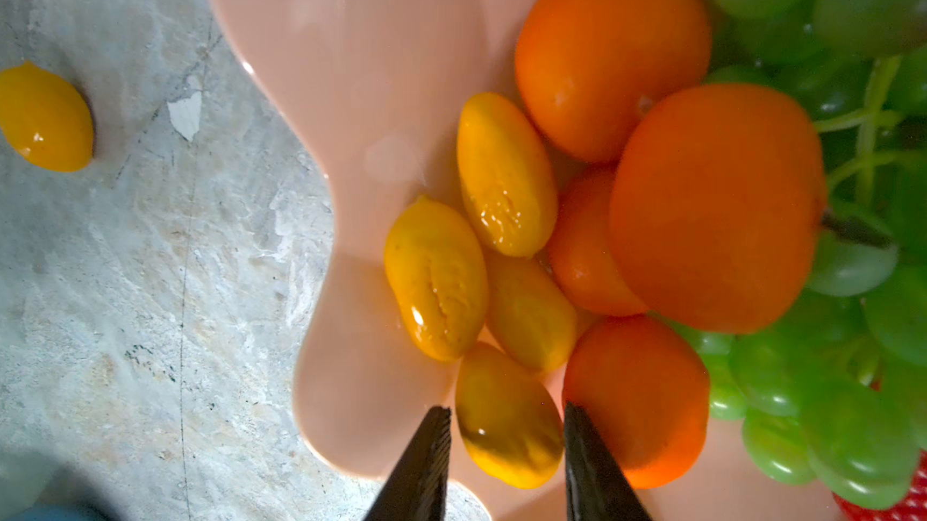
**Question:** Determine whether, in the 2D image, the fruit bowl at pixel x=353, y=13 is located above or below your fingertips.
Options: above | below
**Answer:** above

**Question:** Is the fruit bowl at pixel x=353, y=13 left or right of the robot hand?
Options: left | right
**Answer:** left

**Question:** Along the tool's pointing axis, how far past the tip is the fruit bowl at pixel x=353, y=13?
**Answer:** 1.8 cm.

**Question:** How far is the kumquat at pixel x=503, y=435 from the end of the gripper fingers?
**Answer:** 0.4 cm.

